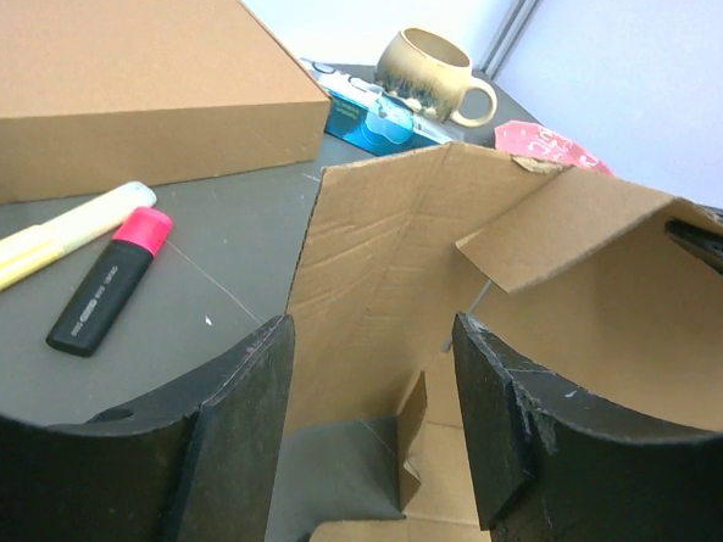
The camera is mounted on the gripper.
> If the robot shifts sideways to the camera's right, does it go away from or toward the paper box at pixel (111,84)?
Away from.
> To make more packing room between the gripper and the glazed beige mug, which direction should the glazed beige mug be pushed, as seen from the camera, right or left?
Right.
> To set a cup down right next to the paper box at pixel (111,84), which side of the image should it go on, right or left?
Left.
